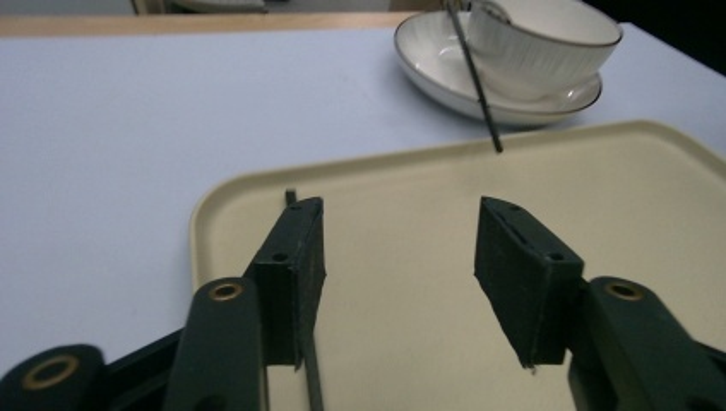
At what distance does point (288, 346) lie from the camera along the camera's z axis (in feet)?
0.251

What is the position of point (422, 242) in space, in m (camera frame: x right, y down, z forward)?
(0.033, 0.021, 0.209)

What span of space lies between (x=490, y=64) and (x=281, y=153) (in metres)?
0.177

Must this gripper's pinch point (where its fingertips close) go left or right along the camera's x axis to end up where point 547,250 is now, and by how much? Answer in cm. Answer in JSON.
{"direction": "right", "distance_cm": 2.8}

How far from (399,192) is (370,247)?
4.7cm

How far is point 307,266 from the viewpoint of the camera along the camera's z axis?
0.267 ft

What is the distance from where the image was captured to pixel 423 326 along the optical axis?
0.578 ft

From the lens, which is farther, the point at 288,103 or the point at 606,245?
the point at 288,103

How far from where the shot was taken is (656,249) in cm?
22.8

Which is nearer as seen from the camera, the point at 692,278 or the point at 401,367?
the point at 401,367

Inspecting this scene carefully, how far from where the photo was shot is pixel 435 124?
29.3cm

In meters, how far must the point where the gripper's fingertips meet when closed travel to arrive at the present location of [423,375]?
0.083

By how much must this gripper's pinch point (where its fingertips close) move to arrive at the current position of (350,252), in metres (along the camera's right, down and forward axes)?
(-0.017, 0.018, 0.085)

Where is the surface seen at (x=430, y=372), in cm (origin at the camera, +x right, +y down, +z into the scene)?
(2.9, 7.3, 16.2)

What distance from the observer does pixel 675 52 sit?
1.517ft

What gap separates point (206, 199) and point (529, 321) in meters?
0.171

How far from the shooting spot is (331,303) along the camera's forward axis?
0.584ft

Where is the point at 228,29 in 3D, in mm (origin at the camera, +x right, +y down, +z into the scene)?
(-147, -192, 404)

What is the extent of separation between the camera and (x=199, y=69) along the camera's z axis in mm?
308

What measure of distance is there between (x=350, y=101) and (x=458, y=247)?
154 mm

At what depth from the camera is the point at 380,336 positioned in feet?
0.559

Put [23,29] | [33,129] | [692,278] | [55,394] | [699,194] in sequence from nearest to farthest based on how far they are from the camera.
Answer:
1. [55,394]
2. [692,278]
3. [33,129]
4. [699,194]
5. [23,29]

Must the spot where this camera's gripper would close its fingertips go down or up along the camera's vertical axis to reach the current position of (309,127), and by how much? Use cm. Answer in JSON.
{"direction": "up", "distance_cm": 6.4}

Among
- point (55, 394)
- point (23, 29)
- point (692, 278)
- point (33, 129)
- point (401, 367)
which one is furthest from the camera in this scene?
point (23, 29)

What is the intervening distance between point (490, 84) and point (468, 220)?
6.01 inches

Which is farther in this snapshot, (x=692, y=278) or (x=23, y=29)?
(x=23, y=29)

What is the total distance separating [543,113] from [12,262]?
1.057 feet
